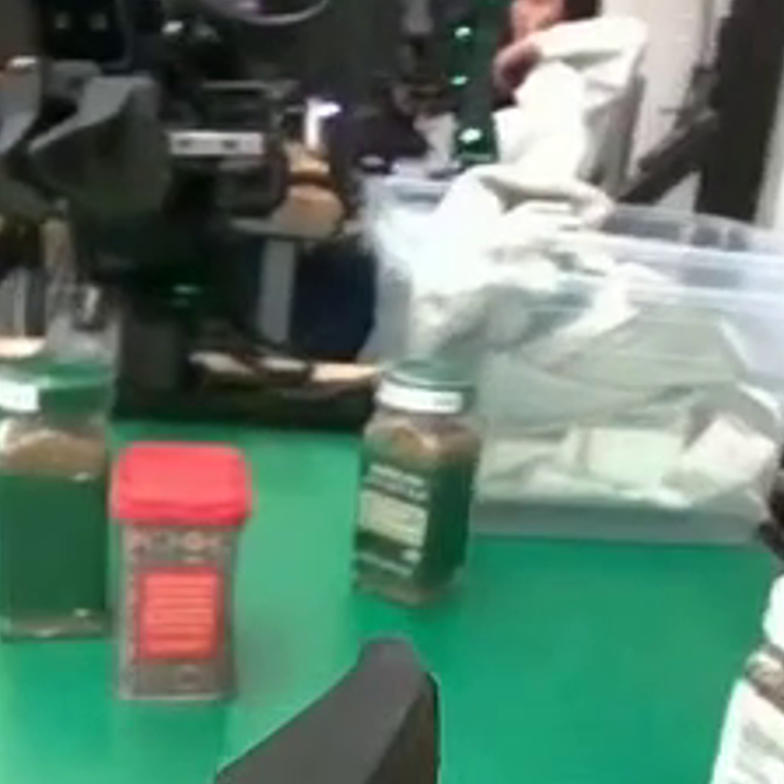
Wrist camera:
Operator: Which side of the jar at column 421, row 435, left or right as the camera sees it, would you poke so that it slides closer to the lid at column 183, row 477?
Robot: right
Operator: If the lid were knocked straight sideways toward the farther of the photo's left and right edges, which edge would it head for, left or right?
Robot: right
